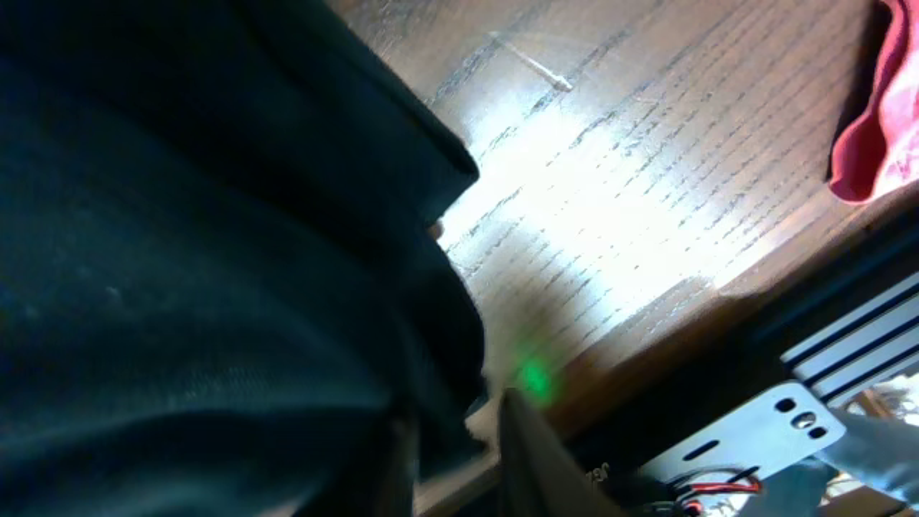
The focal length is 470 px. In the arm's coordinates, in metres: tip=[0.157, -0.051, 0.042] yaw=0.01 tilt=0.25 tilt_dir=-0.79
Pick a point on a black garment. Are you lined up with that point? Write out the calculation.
Black garment: at (276, 259)
Spot straight below the gripper: (424, 276)
Offset right in the picture ≈ -0.038 m
Offset up in the picture ≈ 0.014 m
Picture right, in the arm's axes = (cos(yaw), sin(yaw)) = (cos(0.01), sin(0.01)) = (1.000, 0.010)
Picture up, in the arm's axes = (-sin(yaw), cos(yaw)) = (-0.010, 1.000)
Move = offset right × picture right + offset up × picture up = -0.038 × (1.000, 0.010) + 0.014 × (-0.010, 1.000) = (-0.038, 0.014) m
New position = tip + move = (0.157, -0.051) + (-0.038, 0.014) = (0.119, -0.037) m
Distance to move = √((-0.038)² + 0.014²) = 0.040 m
Lined up (within 0.02 m)? 0.040 ≥ 0.02, so no
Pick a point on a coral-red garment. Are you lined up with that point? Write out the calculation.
Coral-red garment: at (876, 150)
Spot straight below the gripper: (424, 276)
Offset right in the picture ≈ 0.130 m
Offset up in the picture ≈ 0.033 m
Picture right, in the arm's axes = (cos(yaw), sin(yaw)) = (cos(0.01), sin(0.01)) = (1.000, 0.010)
Picture up, in the arm's axes = (-sin(yaw), cos(yaw)) = (-0.010, 1.000)
Move = offset right × picture right + offset up × picture up = 0.130 × (1.000, 0.010) + 0.033 × (-0.010, 1.000) = (0.130, 0.034) m
New position = tip + move = (0.157, -0.051) + (0.130, 0.034) = (0.287, -0.017) m
Distance to move = √(0.130² + 0.034²) = 0.134 m
Lined up (within 0.02 m)? 0.134 ≥ 0.02, so no
